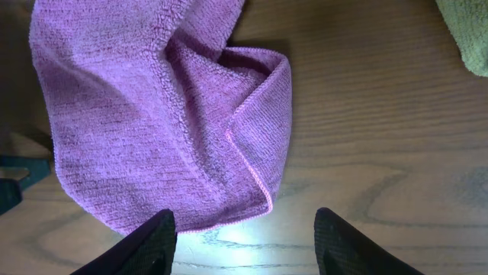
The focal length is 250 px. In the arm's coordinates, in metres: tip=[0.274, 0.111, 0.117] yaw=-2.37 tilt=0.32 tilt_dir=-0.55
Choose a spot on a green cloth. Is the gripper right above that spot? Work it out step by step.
Green cloth: pixel (465, 12)
Spot straight below the gripper: (251, 174)
Error right in the picture ≈ 0.148 m
Error up in the picture ≈ 0.113 m
Picture right, in the arm's axes = (cos(yaw), sin(yaw)) = (cos(-2.37), sin(-2.37)) = (-0.717, -0.697)
Picture up, in the arm's axes = (-sin(yaw), cos(yaw)) = (0.697, -0.717)
Move = error right × picture right + error up × picture up = 0.148 × (-0.717, -0.697) + 0.113 × (0.697, -0.717) = (-0.027, -0.184) m
New position = tip + move = (0.274, 0.111) + (-0.027, -0.184) = (0.247, -0.073) m
Length of the move = √((-0.027)² + (-0.184)²) = 0.186 m
Lined up (within 0.02 m)? 0.186 ≥ 0.02, so no
